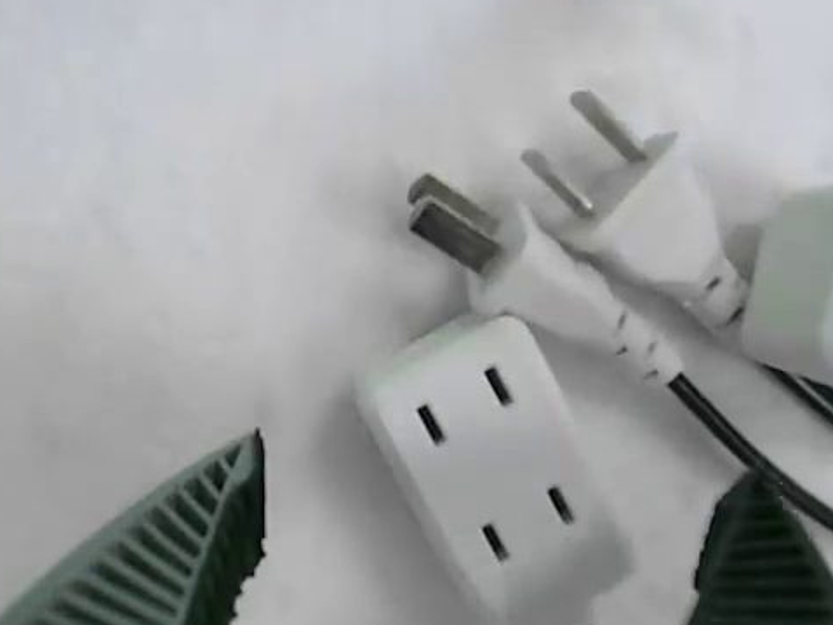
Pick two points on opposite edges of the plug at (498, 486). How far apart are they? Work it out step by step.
Physical size ≈ 2.9 cm
Edge pixels: (425, 526), (576, 444)
Size in pixels = √((576 - 425)² + (526 - 444)²) = 172 px
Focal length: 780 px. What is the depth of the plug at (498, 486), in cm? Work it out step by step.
Depth = focal length × physical size / size in pixels = 780 × 2.9 / 172 = 13.2 cm
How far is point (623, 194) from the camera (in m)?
0.13
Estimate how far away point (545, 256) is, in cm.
12.8
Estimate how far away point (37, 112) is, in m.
0.14
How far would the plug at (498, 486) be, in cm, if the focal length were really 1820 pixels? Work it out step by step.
Depth = focal length × physical size / size in pixels = 1820 × 2.9 / 172 = 30.7 cm
